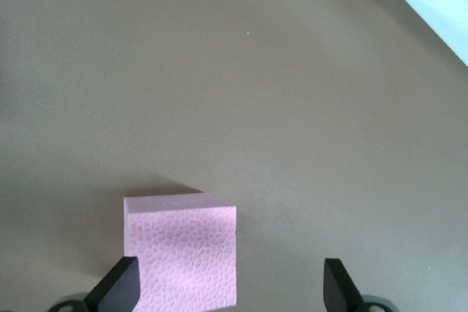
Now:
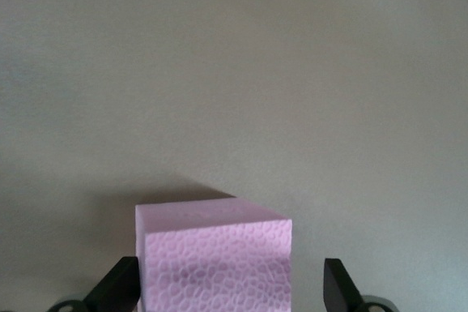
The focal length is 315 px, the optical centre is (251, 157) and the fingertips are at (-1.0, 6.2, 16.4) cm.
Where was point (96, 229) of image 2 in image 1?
[94, 215]
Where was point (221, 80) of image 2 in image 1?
[192, 100]
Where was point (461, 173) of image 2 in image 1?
[401, 174]
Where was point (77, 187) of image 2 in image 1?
[79, 183]
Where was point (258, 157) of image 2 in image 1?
[223, 161]
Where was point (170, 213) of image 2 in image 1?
[149, 202]
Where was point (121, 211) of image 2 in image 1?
[113, 201]
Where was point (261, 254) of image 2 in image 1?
[213, 230]
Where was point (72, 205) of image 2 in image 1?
[75, 196]
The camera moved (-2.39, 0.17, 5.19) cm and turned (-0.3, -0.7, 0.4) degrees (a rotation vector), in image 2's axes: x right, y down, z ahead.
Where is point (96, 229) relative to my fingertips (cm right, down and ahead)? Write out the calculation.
Same point in image 1: (94, 215)
Lens distortion: small
Corrected for the turn = (94, 215) rotated by (0.3, 0.7, -0.4) degrees = (99, 214)
Shift in y = 214 - 229 = -15 px
Pixels from centre = 214 - 157 = 57 px
Depth = (focal length · move down - pixels from centre · move ahead) / shift = (315 · 0.17 - 57 · 5.19) / (-15) = (53.55 - 295.83) / (-15) = -242.28 / (-15) = 16.2 cm
Right of the camera = (x - centre x) · depth / focal length = (96 - 251) · 16.2 / 315 = -8.0 cm
Down from the camera = (y - centre y) · depth / focal length = (229 - 157) · 16.2 / 315 = 3.7 cm
From the fingertips = (right, down, depth) - fingertips = (-8.0, 3.7, 16.2) - (-1.0, 6.2, 16.4) = (-7.0, -2.5, -0.2) cm
Between the fingers? no
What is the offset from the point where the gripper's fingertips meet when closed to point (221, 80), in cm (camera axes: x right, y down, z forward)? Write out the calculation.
Same point in image 1: (192, 100)
Lens distortion: small
Corrected for the turn = (192, 100) rotated by (0.3, 0.7, -0.4) degrees = (196, 99)
Shift in x = 196 - 221 = -25 px
Pixels from centre = 196 - 251 = -55 px
Depth = (focal length · move right - pixels from centre · move ahead) / shift = (315 · (-2.39) - (-55) · 5.19) / (-25) = (-752.85 - (-285.45)) / (-25) = -467.4 / (-25) = 18.7 cm
Right of the camera = (x - centre x) · depth / focal length = (221 - 251) · 18.7 / 315 = -1.8 cm
Down from the camera = (y - centre y) · depth / focal length = (80 - 157) · 18.7 / 315 = -4.6 cm
From the fingertips = (right, down, depth) - fingertips = (-1.8, -4.6, 18.7) - (-1.0, 6.2, 16.4) = (-0.8, -10.8, 2.3) cm
Between the fingers? no
